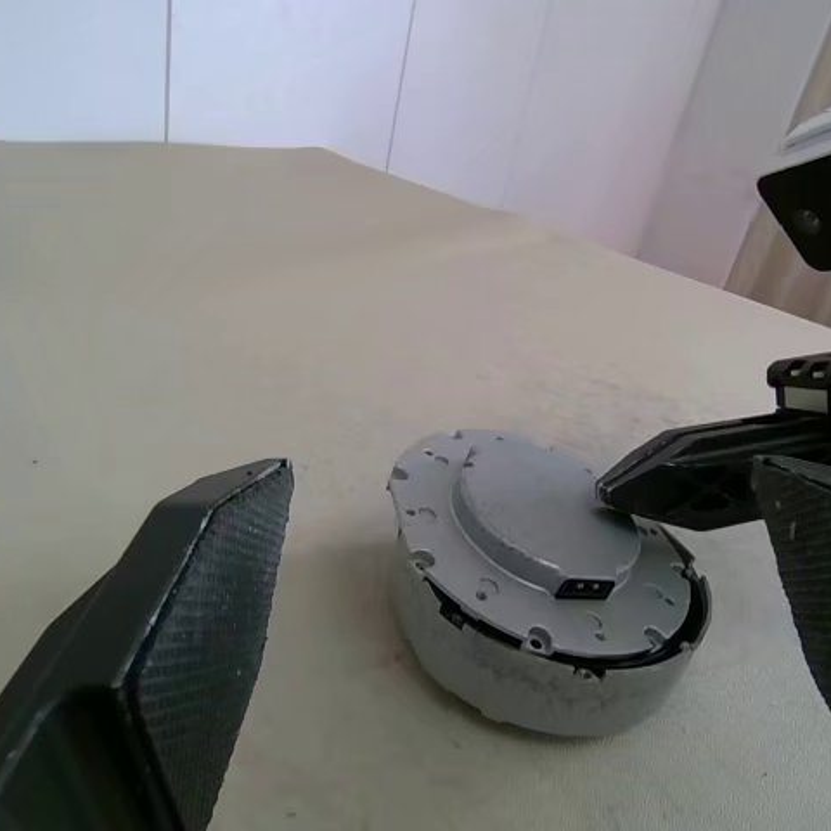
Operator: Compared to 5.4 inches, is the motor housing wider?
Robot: no
